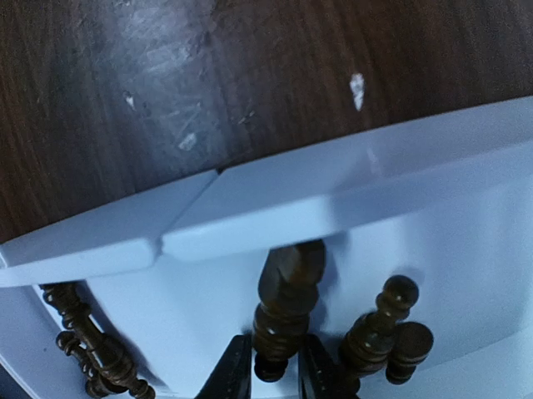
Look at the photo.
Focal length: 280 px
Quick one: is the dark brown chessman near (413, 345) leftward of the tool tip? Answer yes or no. No
